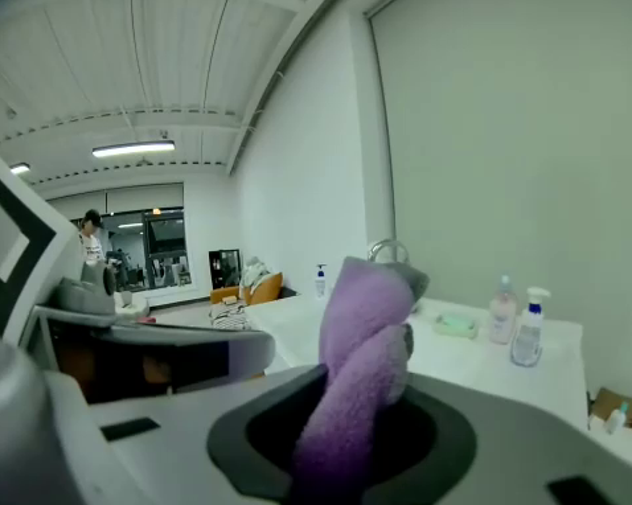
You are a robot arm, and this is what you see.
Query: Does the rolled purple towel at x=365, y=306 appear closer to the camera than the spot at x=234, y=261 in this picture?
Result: Yes
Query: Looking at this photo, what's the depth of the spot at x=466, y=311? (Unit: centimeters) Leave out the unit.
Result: 47.5
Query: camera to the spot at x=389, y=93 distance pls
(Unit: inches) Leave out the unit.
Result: 33.5
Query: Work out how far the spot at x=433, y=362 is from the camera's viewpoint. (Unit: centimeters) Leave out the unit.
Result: 36.3
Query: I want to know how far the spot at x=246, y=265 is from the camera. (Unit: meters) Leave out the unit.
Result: 2.294
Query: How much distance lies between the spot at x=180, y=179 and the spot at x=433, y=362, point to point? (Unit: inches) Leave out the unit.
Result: 192.6
